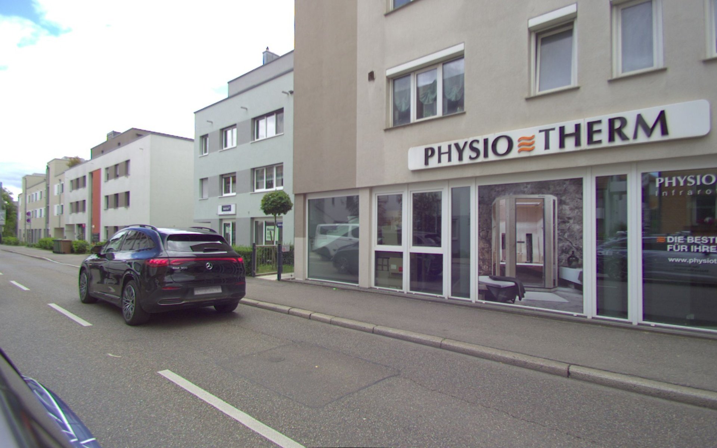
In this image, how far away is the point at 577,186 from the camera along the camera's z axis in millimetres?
6472

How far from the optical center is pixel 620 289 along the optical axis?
6.00 metres

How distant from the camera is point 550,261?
6.73 metres

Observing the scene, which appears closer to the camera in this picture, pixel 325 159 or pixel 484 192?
pixel 484 192

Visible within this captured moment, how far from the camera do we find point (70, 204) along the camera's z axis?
4758 cm

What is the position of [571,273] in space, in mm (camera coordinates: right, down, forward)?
(3818, 860, 6517)

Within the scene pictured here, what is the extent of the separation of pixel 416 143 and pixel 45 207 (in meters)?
69.2

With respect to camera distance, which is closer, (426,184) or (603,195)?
(603,195)

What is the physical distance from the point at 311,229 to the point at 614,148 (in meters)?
7.76

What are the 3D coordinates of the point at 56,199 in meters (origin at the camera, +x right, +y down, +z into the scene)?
(-42.56, -3.26, 53.46)

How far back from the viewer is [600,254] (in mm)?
6274

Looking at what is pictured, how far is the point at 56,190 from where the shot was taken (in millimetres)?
53247

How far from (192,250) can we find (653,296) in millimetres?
7047

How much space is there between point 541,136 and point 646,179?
1.70 metres

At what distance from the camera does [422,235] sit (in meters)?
9.13

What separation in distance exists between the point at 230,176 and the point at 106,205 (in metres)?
24.0

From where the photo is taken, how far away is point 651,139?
5.62 meters

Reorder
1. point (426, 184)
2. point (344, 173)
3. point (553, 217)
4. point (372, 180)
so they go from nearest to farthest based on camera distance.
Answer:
1. point (553, 217)
2. point (426, 184)
3. point (372, 180)
4. point (344, 173)

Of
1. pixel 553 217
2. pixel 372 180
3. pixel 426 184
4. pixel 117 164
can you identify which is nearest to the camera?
pixel 553 217

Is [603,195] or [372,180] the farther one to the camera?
[372,180]

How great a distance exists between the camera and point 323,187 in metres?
10.4

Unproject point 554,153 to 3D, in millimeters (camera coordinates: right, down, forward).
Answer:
(3523, -1181, 6515)

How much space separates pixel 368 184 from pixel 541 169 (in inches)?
155
